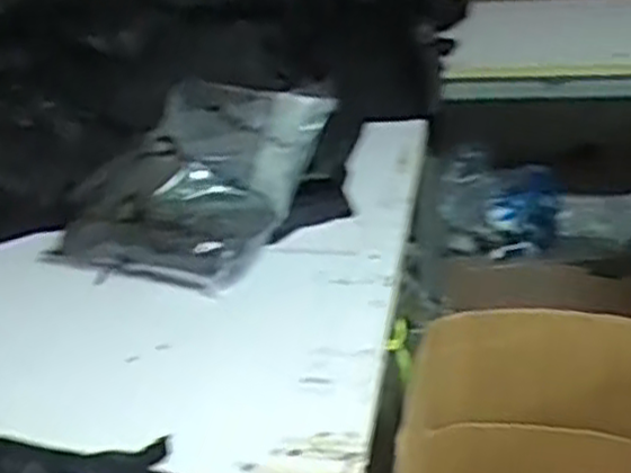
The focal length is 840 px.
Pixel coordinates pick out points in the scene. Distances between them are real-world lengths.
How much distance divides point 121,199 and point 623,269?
1.379 meters

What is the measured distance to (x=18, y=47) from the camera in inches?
45.57

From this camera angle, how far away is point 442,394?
4.381 feet

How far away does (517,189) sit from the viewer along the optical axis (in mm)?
2021

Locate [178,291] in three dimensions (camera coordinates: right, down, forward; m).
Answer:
(-0.151, 0.060, 0.914)

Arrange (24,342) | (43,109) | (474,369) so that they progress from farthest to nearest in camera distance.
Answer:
1. (474,369)
2. (43,109)
3. (24,342)

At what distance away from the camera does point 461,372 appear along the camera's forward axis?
4.256 feet

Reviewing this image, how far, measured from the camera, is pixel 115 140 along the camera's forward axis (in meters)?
1.126

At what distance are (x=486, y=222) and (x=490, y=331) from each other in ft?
2.791

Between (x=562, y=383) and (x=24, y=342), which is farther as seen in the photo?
(x=562, y=383)

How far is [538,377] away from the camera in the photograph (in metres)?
1.293

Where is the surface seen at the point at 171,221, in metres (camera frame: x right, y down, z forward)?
(-0.161, -0.017, 0.928)

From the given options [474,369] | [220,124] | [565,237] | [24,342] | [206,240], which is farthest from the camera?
[565,237]

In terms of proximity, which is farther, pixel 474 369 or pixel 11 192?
pixel 474 369

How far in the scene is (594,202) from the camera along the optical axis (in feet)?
7.048

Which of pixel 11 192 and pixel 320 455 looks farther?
pixel 11 192

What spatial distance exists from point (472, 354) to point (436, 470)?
0.280m

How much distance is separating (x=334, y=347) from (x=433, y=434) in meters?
0.621

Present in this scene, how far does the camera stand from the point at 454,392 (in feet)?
4.372

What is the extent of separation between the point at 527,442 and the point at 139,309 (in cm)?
79.0

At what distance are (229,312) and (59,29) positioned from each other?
0.633m

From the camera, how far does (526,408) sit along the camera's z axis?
1.340 meters

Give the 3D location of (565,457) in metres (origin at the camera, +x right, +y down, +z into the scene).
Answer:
(0.416, 0.370, 1.416)
